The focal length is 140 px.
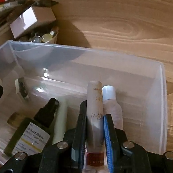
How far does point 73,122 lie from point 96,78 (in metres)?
0.071

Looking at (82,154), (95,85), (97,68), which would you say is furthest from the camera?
(97,68)

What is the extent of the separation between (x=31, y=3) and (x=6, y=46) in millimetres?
100

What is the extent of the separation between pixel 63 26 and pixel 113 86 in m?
0.185

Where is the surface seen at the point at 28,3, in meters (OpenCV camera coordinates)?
(-0.117, -0.164, 0.220)

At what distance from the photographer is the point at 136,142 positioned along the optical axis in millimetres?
157

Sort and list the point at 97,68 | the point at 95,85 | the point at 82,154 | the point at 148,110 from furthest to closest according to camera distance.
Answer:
the point at 97,68 → the point at 148,110 → the point at 95,85 → the point at 82,154

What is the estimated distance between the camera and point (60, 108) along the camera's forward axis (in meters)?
0.174

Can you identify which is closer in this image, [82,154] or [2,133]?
[82,154]

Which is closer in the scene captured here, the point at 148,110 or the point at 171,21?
the point at 148,110

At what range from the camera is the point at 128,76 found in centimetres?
17.7

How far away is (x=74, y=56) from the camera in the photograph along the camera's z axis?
0.607ft

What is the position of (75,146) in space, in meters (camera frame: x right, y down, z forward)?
(-0.007, 0.035, 0.075)

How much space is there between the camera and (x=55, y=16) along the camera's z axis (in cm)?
27.4

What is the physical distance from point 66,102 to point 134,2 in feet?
0.685

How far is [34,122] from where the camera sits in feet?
0.457

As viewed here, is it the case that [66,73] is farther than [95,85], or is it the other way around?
[66,73]

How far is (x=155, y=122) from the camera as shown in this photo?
114 millimetres

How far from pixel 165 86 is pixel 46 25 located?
0.832 feet

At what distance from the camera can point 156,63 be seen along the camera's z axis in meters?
0.148

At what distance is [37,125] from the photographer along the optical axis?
0.138 metres

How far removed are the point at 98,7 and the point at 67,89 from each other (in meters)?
0.168

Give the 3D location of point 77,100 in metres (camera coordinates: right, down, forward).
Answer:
(-0.015, 0.022, 0.210)
